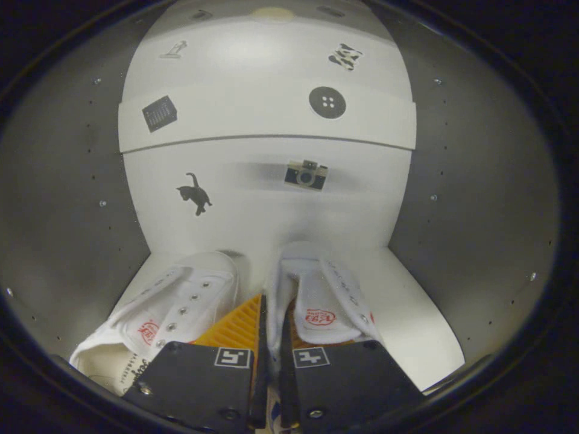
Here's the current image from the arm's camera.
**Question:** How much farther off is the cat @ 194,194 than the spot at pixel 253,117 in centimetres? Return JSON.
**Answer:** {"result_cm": 3.1}

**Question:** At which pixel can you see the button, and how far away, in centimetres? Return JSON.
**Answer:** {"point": [327, 102], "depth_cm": 15.8}

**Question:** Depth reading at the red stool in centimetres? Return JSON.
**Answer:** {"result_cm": null}

